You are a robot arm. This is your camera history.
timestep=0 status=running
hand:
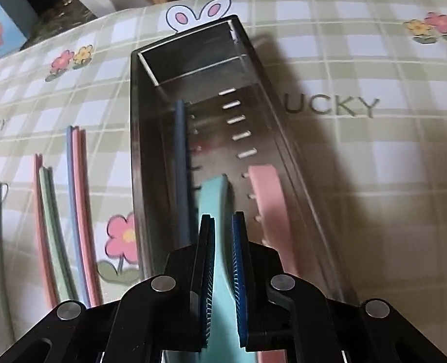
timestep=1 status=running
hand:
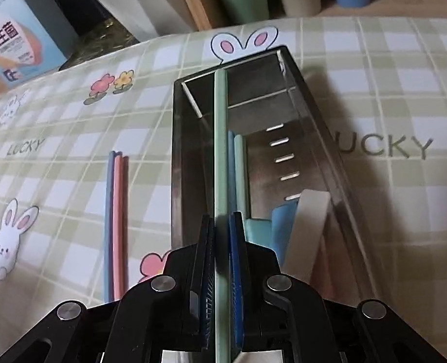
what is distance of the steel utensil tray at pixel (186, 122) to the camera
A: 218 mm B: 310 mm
A

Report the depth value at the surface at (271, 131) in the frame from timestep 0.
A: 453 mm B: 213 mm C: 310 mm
B

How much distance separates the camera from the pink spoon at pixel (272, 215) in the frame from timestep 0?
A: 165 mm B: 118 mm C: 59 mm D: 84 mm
A

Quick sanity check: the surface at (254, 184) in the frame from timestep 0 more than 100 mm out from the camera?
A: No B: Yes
B

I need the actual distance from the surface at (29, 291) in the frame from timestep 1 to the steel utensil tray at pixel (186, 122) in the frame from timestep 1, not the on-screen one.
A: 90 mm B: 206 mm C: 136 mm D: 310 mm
B

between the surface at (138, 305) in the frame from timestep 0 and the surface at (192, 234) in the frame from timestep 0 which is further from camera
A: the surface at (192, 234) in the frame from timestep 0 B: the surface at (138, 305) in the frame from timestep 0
A

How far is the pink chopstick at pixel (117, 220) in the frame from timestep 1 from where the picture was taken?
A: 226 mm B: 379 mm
A

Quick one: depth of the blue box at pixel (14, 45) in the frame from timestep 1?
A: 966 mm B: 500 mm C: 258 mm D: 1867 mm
B

